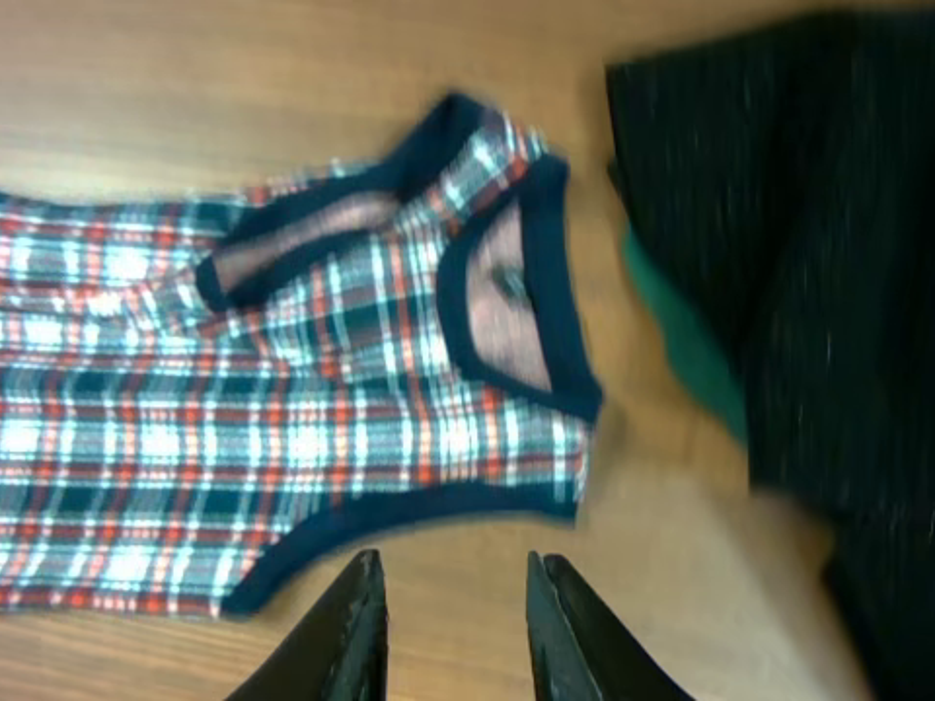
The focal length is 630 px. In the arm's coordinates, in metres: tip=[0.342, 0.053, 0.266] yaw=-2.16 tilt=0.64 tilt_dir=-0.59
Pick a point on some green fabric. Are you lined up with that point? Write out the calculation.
Green fabric: at (696, 357)
Spot straight below the gripper: (474, 510)
Gap right in the picture ≈ 0.131 m
Gap up in the picture ≈ 0.089 m
Picture right, in the arm's axes = (cos(yaw), sin(yaw)) = (cos(-2.16), sin(-2.16)) = (-0.556, -0.831)
Picture up, in the arm's axes = (-sin(yaw), cos(yaw)) = (0.831, -0.556)
Move = gap right · picture right + gap up · picture up = 0.131 · (-0.556, -0.831) + 0.089 · (0.831, -0.556) = (0.001, -0.158) m
Goal = tip + move = (0.342, 0.053) + (0.001, -0.158) = (0.343, -0.105) m
Length of the move = √(0.001² + (-0.158)²) = 0.158 m
Lined up (within 0.02 m)? 0.158 ≥ 0.02, so no
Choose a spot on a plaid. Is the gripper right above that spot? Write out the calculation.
Plaid: at (162, 427)
Spot straight below the gripper: (474, 510)
Gap right in the picture ≈ -0.190 m
Gap up in the picture ≈ 0.047 m
Picture right, in the arm's axes = (cos(yaw), sin(yaw)) = (cos(-2.16), sin(-2.16)) = (-0.556, -0.831)
Picture up, in the arm's axes = (-sin(yaw), cos(yaw)) = (0.831, -0.556)
Move = gap right · picture right + gap up · picture up = -0.190 · (-0.556, -0.831) + 0.047 · (0.831, -0.556) = (0.145, 0.132) m
Goal = tip + move = (0.342, 0.053) + (0.145, 0.132) = (0.487, 0.185) m
Length of the move = √(0.145² + 0.132²) = 0.196 m
Lined up (within 0.02 m)? 0.196 ≥ 0.02, so no
